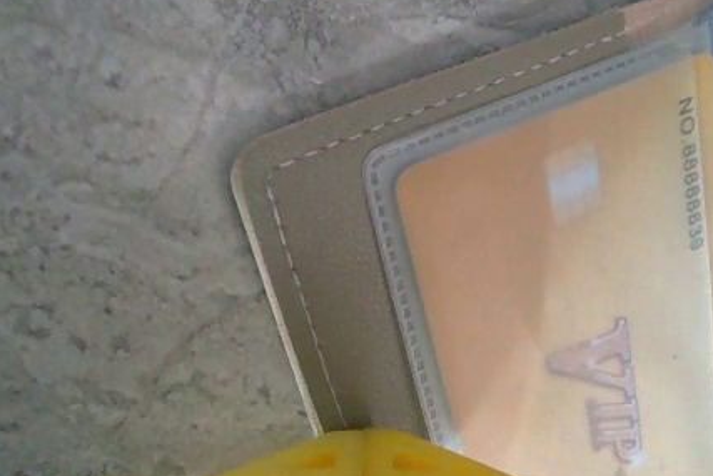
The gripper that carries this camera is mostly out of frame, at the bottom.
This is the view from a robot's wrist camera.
| TCP correction for the yellow-orange VIP credit card located at (545, 301) | 2.7cm to the right; 1.9cm up. |
| gripper advance to level with the yellow-orange VIP credit card located at (545, 301) | 1.3cm. |
| shift to point the jaws at the flat gray folding card holder located at (324, 209) | 0.5cm to the left; 3.8cm up. |
